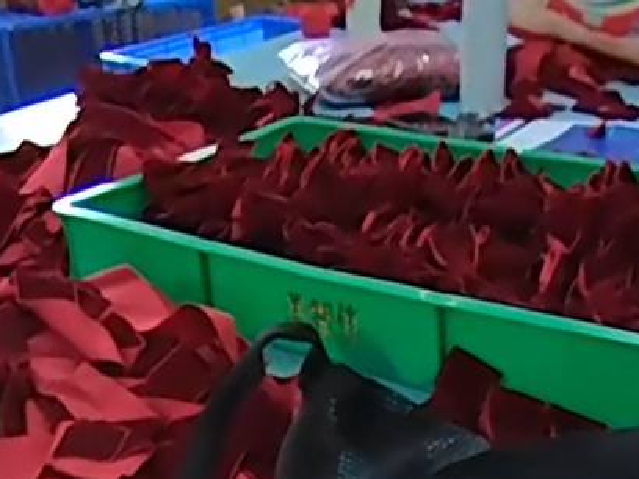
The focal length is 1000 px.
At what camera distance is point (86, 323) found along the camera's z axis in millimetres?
649

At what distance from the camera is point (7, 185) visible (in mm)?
981

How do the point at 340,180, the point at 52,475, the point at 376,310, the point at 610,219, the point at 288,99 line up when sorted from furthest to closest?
the point at 288,99, the point at 340,180, the point at 610,219, the point at 376,310, the point at 52,475

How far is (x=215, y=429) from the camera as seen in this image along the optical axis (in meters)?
0.474

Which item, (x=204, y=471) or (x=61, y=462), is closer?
(x=204, y=471)

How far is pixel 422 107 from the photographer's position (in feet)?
4.809

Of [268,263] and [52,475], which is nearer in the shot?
[52,475]

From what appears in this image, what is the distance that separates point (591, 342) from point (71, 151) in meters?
0.610

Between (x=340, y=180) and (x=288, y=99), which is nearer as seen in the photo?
(x=340, y=180)

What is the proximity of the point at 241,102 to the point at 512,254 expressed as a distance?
62.5 centimetres

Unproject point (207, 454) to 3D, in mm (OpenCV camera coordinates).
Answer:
(-53, 103, 475)

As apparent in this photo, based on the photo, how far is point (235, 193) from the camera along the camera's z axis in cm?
87.4

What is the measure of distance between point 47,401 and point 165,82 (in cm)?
83.2

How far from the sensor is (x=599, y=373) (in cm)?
61.9

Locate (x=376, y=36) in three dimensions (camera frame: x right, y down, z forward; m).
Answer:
(0.118, -0.415, 2.073)

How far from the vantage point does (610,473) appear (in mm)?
412

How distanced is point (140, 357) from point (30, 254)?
1.091 ft

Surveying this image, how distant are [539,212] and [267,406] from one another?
1.151 feet

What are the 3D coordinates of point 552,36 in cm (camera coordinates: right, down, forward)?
(40.6, -35.4, 175.2)

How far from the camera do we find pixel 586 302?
0.752 meters

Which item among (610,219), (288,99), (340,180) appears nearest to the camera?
(610,219)

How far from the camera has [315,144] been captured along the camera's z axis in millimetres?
1119

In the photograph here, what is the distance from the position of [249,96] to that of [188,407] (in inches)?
32.97
